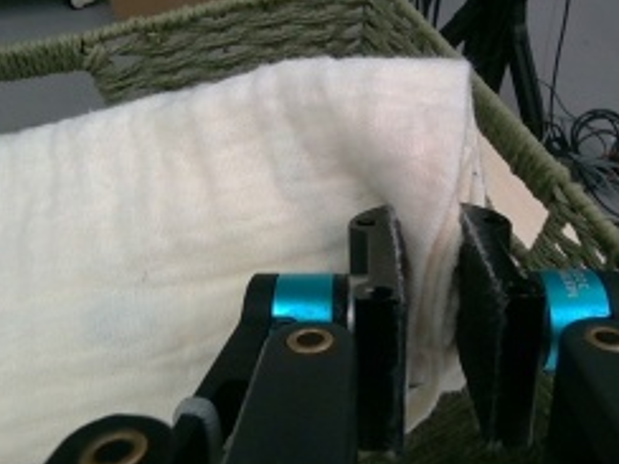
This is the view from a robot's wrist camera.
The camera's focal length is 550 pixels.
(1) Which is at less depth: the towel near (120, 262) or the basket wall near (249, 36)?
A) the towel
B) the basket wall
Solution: A
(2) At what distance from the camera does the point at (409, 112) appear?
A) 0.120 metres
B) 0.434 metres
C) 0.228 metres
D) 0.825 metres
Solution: A
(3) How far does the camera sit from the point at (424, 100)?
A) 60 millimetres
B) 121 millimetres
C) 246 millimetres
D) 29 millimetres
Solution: B
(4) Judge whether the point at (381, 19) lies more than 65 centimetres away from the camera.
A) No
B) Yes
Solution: A
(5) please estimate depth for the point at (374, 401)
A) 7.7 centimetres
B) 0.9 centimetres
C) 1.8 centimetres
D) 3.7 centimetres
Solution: A
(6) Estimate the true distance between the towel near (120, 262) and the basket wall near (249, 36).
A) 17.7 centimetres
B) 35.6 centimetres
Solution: A
